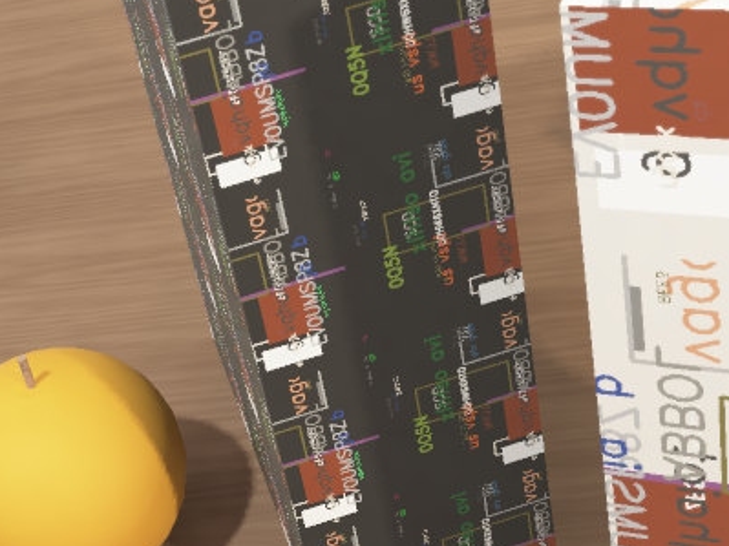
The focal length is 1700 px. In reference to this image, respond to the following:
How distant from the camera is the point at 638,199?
0.969 feet

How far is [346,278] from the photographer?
1.249 ft

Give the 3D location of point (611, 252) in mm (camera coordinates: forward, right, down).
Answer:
(305, 44, -4)

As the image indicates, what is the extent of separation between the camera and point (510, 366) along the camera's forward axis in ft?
1.346

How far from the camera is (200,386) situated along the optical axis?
0.552 metres

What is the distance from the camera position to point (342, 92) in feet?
1.157

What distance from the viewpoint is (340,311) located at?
38.6 centimetres

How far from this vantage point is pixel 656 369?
0.319 meters

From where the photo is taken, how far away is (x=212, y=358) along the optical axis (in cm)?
56.2
